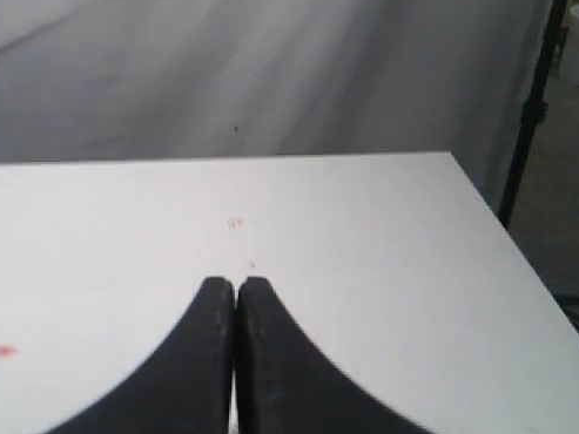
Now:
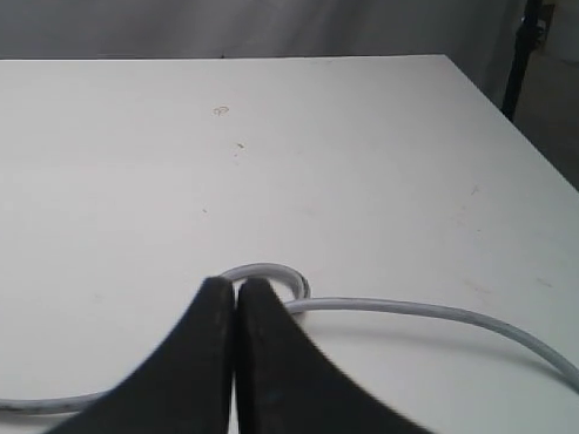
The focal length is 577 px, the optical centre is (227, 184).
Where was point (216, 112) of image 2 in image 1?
[231, 225]
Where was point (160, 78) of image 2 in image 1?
[178, 184]
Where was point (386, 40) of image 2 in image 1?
[395, 109]
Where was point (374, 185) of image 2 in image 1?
[378, 314]
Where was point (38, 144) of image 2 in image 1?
[67, 269]
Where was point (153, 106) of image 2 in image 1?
[172, 219]
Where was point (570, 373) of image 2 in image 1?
out of view
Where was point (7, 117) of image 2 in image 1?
[39, 237]
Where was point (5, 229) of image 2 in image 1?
[41, 371]
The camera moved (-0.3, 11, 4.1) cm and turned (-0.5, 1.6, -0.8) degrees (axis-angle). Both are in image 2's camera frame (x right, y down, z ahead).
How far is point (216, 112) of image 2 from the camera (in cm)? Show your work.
Same point in image 1: (231, 225)
Lens distortion: small
Without the rotation = (231, 225) rotated by (0.5, -1.6, 0.8) degrees = (214, 220)
Parallax in y = 220 − 112 = 108 px
Pixels from centre = 220 − 184 = 36 px
Depth = (focal length × move down − pixels from centre × move ahead) / parallax = (577 × 11 − 36 × 4.1) / 108 = (6347 − 147.6) / 108 = 6199.4 / 108 = 57.4 cm
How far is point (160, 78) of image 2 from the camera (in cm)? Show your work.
Same point in image 1: (178, 184)
Lens distortion: small
Without the rotation = (178, 184) rotated by (0.5, -1.6, 0.8) degrees = (162, 178)
Parallax in y = 178 − 78 = 100 px
Pixels from centre = 178 − 184 = -6 px
Depth = (focal length × move down − pixels from centre × move ahead) / parallax = (577 × 11 − (-6) × 4.1) / 100 = (6347 − (-24.6)) / 100 = 6371.6 / 100 = 63.7 cm
